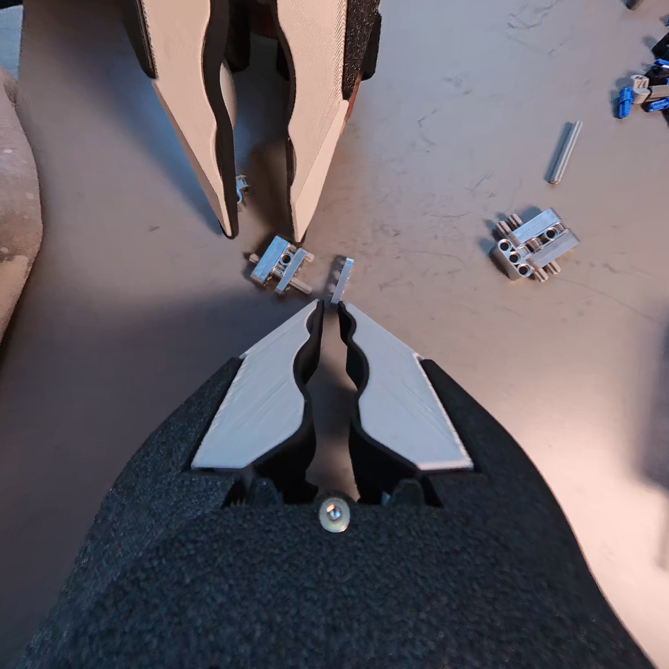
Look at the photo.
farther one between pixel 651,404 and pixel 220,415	Pixel 651,404.
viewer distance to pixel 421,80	7 inches.
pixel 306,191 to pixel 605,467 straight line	8 inches.
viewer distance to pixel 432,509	2 inches.
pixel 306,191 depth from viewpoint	5 inches.
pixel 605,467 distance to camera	6 inches.
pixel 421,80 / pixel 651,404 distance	9 inches.
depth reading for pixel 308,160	5 inches.
